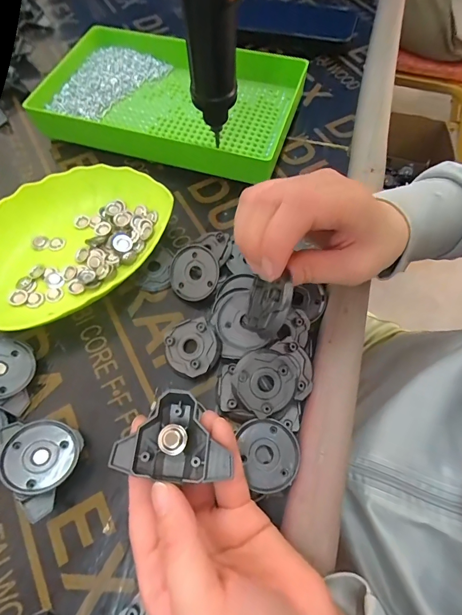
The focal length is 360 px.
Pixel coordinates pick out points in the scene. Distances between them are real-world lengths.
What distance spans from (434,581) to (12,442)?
11.07 inches

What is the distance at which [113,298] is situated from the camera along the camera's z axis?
11.05 inches

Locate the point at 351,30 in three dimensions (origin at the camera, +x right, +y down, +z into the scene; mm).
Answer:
(149, -343, 439)

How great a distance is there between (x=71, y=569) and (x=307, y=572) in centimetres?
13.4

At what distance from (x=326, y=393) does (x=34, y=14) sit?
58.5cm

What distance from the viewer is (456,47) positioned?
0.866 metres

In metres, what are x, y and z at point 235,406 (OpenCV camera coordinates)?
(0.003, 0.065, 0.232)

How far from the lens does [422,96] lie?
988 mm

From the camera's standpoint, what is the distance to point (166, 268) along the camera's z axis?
28.7 centimetres

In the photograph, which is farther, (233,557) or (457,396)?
(457,396)

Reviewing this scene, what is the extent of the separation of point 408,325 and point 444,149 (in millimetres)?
579

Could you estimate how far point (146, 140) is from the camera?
0.316m

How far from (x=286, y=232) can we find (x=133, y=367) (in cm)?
15.5

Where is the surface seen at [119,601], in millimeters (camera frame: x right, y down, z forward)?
(-61, 162, 196)

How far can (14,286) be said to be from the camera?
0.927 feet

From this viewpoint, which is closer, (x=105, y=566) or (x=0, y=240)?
(x=105, y=566)

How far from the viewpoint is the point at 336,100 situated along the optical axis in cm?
38.5

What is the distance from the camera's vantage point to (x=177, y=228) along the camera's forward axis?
313 millimetres

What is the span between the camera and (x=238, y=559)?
17.8 centimetres

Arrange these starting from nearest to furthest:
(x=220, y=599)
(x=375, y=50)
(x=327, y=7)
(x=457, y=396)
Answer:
(x=220, y=599)
(x=457, y=396)
(x=375, y=50)
(x=327, y=7)

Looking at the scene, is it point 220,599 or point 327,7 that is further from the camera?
point 327,7

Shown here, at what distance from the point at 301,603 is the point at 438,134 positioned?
1.293 meters

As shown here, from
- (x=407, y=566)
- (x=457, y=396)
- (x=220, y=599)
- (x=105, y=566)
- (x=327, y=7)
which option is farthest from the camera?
(x=327, y=7)
